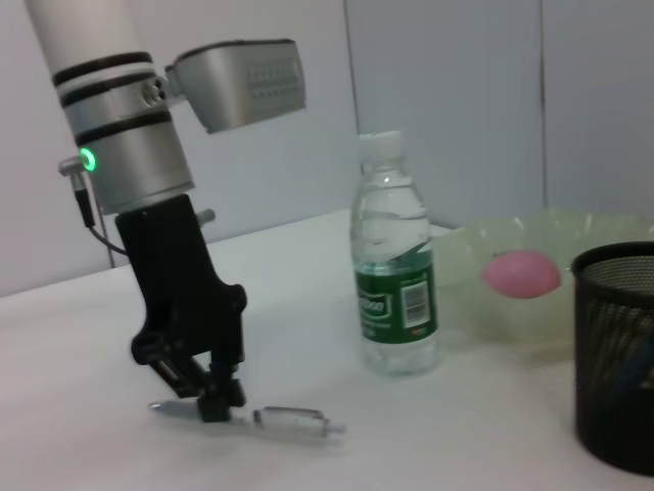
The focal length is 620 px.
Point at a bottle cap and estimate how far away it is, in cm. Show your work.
Pixel: (378, 145)
Edges: (360, 145), (405, 145)
Apparent size = 405 - 360 = 45 px
True size ≈ 3.1 cm
Depth = focal length * true size / apparent size = 620 * 3.1 / 45 = 42.7 cm
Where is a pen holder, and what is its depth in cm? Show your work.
Pixel: (614, 275)
Edges: (613, 246), (613, 464)
Apparent size = 464 - 246 = 218 px
True size ≈ 12.2 cm
Depth = focal length * true size / apparent size = 620 * 12.2 / 218 = 34.7 cm
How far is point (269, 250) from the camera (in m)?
0.84
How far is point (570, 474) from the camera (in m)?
0.34
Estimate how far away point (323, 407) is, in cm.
43.7
